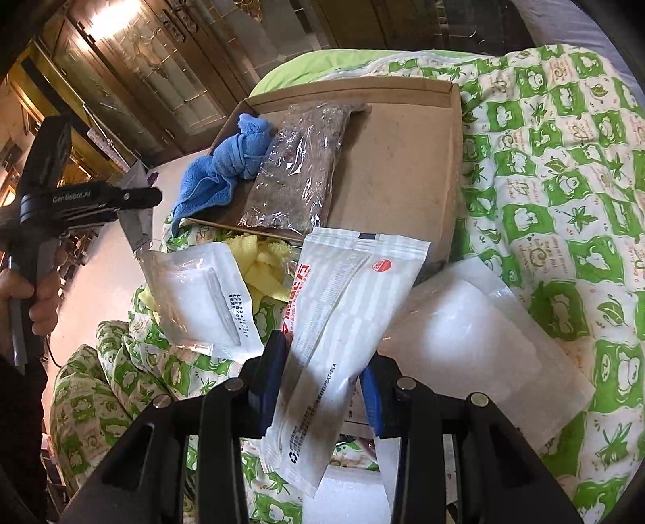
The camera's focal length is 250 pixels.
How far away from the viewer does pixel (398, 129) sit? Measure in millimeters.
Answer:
It's about 224 mm away.
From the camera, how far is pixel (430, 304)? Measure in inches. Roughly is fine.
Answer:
6 in.
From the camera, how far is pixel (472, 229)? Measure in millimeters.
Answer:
That's 177 mm.
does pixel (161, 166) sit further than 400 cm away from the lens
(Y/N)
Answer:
N
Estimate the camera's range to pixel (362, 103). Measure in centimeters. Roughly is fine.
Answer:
I'd estimate 24 cm.
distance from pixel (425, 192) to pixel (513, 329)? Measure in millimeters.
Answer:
139 mm or so.
